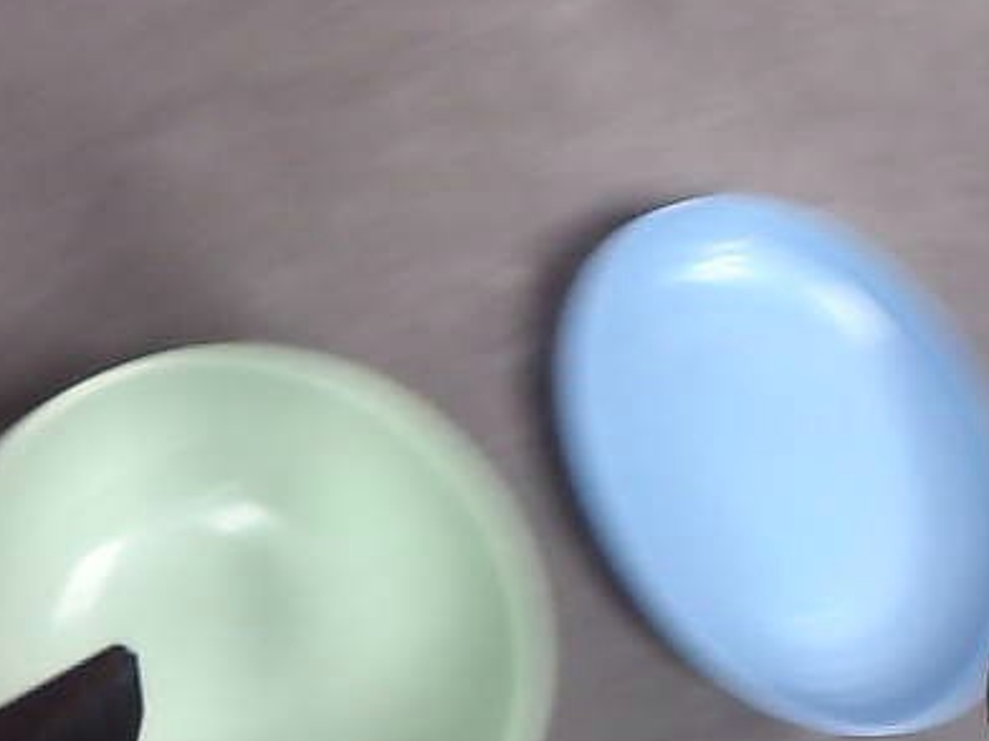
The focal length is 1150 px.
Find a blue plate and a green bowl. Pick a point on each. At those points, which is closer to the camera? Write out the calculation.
Blue plate: at (785, 456), depth: about 42.8 cm
Green bowl: at (236, 651), depth: about 30.9 cm
Comparison: 30.9 < 42.8
Closer to the camera: green bowl
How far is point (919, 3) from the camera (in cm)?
61.3
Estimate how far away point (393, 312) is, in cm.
37.4
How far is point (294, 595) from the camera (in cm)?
31.8
